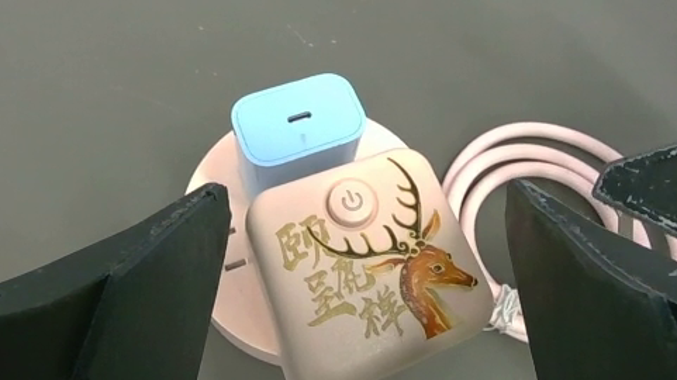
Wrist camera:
Test item: indicate whether the light blue plug is located left or right of the gripper.
1: left
2: right
Answer: 1
By how much, and which way, is the deer-print cube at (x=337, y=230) off to the side of the gripper?
Answer: 0.7 cm to the left
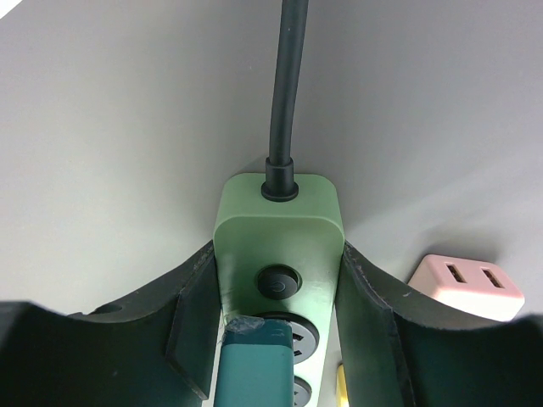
Test item: indicate whether the pink plug is located left or right of the gripper.
1: left
2: right
Answer: 2
By how much, and which way, is the green power strip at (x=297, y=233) off to the side of the gripper?
Answer: 0.6 cm to the right
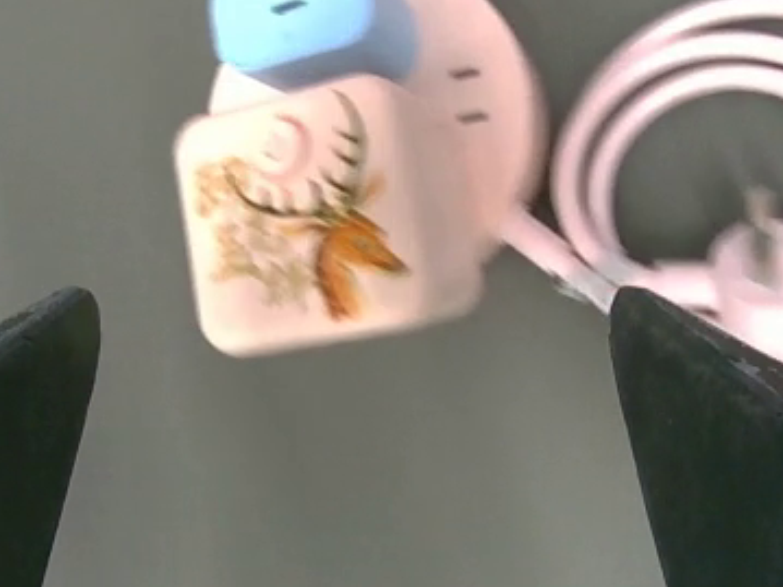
Test item: indicate whether the light blue plug is located left or right of the gripper.
1: right
2: left
Answer: 2
